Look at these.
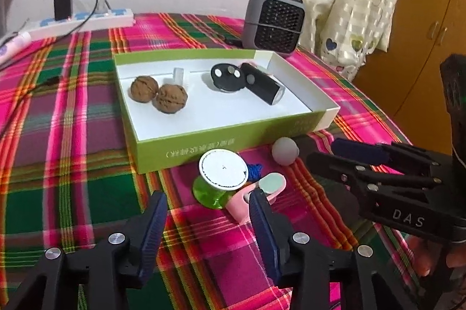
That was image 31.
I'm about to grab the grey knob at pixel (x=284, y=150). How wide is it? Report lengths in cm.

2.5cm

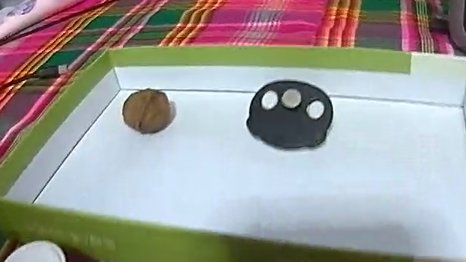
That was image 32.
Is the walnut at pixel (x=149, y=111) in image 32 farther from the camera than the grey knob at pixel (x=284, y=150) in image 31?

yes

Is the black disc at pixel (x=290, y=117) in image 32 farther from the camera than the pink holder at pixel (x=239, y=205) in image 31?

yes

